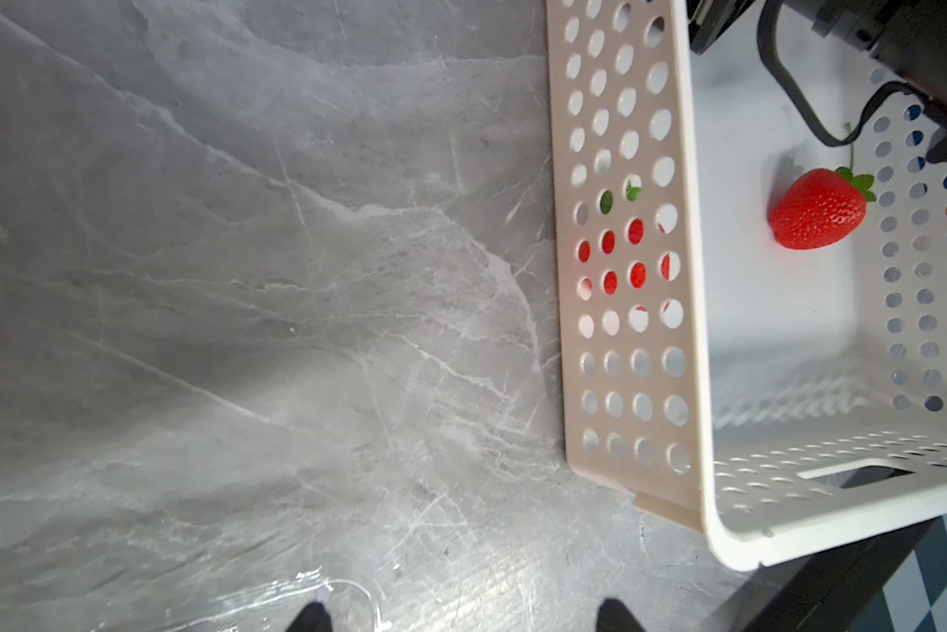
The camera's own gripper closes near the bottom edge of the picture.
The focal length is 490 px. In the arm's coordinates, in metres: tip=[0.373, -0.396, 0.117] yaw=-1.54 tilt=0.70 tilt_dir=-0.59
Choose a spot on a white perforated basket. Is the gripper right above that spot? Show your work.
White perforated basket: pixel (761, 367)
Spot straight below the gripper: (355, 518)
Gap right in the image ≈ 0.229 m
Gap up in the image ≈ 0.055 m
Image right, in the arm's axes = (cos(yaw), sin(yaw)) = (cos(-1.54), sin(-1.54)) = (0.031, -1.000)
Image up, in the arm's axes = (-sin(yaw), cos(yaw)) = (1.000, 0.031)
Move = gap right × image right + gap up × image up = 0.229 × (0.031, -1.000) + 0.055 × (1.000, 0.031) = (0.062, -0.227) m
New position = tip + move = (0.373, -0.396) + (0.062, -0.227) = (0.435, -0.623) m
Distance to move = √(0.062² + (-0.227)²) = 0.235 m
Lined up (within 0.02 m)? 0.235 ≥ 0.02, so no
